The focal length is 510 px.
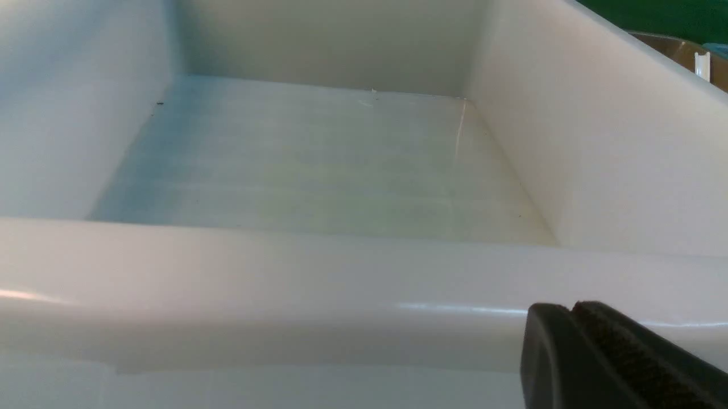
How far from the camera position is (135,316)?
0.124m

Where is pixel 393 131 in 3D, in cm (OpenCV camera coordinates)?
(2.7, -7.9, 50.6)

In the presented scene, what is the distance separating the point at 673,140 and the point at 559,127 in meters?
0.117

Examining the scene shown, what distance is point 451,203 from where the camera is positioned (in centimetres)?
41.3

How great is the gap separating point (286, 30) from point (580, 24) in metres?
0.296

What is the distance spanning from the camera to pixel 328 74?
0.571 m

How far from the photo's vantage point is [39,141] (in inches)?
11.62

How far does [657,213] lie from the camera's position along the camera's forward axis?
0.290 metres

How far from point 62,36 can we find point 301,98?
0.255 metres

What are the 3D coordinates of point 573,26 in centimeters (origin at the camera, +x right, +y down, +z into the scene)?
(15.6, -14.0, 39.0)

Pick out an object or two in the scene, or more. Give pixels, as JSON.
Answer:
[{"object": "white tub", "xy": [284, 284]}]

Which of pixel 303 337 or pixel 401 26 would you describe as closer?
pixel 303 337

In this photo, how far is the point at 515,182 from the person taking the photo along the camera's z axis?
0.451 m

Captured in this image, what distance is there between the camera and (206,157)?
0.427 meters

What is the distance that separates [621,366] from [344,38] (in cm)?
51.4

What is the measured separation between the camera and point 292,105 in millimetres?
526

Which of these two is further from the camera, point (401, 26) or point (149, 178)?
point (401, 26)

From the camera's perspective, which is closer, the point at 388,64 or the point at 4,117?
the point at 4,117
